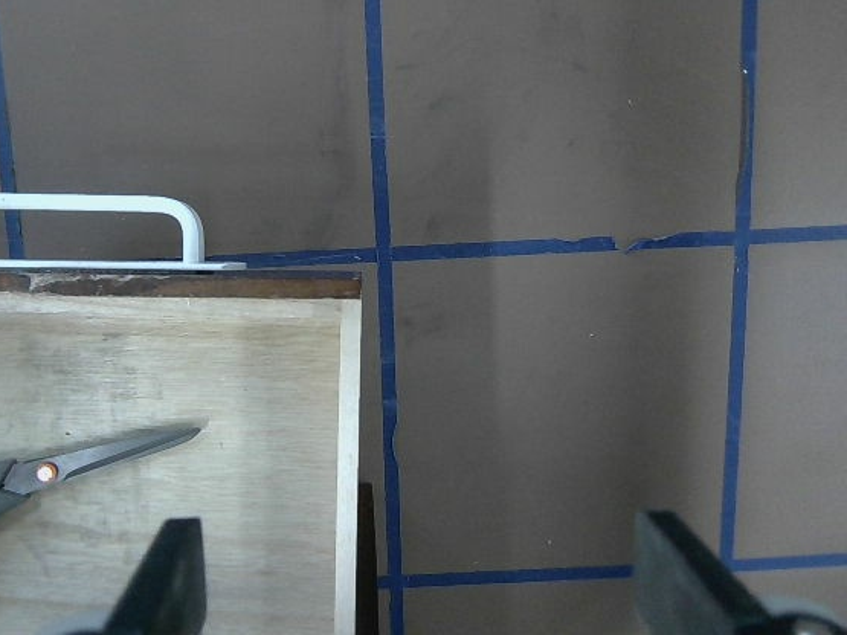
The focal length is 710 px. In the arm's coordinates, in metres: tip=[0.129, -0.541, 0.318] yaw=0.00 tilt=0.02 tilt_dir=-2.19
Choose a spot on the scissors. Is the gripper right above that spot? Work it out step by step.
Scissors: pixel (9, 489)
Spot straight below the gripper: (386, 303)
Error right in the image ≈ -0.191 m
Error up in the image ≈ -0.069 m
Image right, in the arm's axes = (cos(yaw), sin(yaw)) = (cos(0.00), sin(0.00)) = (1.000, 0.000)
Image up, in the arm's axes = (-sin(yaw), cos(yaw)) = (0.000, 1.000)
Move = error right × image right + error up × image up = -0.191 × (1.000, 0.000) + (-0.069) × (0.000, 1.000) = (-0.191, -0.069) m
Goal = tip + move = (0.129, -0.541) + (-0.191, -0.069) = (-0.062, -0.610) m
Length of the move = √((-0.191)² + (-0.069)²) = 0.203 m
Lined up (within 0.02 m)? 0.203 ≥ 0.02, so no
